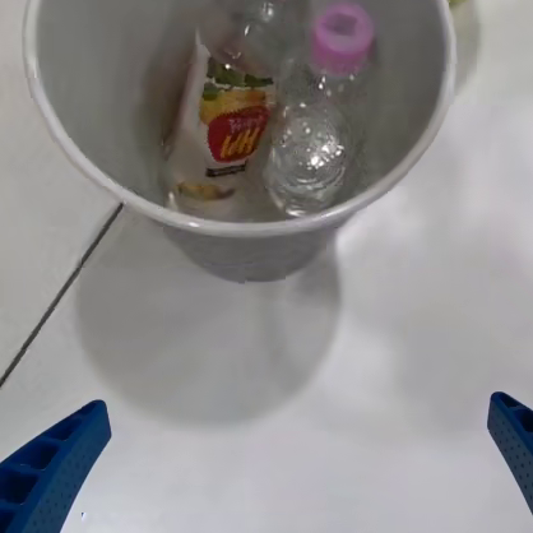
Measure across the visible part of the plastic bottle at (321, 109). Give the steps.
True span ~ 5.9 cm
Edge pixels: (280, 97), (366, 122)
Apparent span = sqrt((366 - 280)**2 + (122 - 97)**2) = 90 px
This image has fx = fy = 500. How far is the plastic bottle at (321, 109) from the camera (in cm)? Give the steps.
Depth = focal length * true span / apparent span = 500 * 5.9 / 90 = 32.8 cm
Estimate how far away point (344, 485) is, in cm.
41.3
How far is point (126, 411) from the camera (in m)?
0.41
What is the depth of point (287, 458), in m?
0.41
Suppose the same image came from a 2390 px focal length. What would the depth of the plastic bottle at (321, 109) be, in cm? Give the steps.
Depth = focal length * true span / apparent span = 2390 * 5.9 / 90 = 156.7 cm
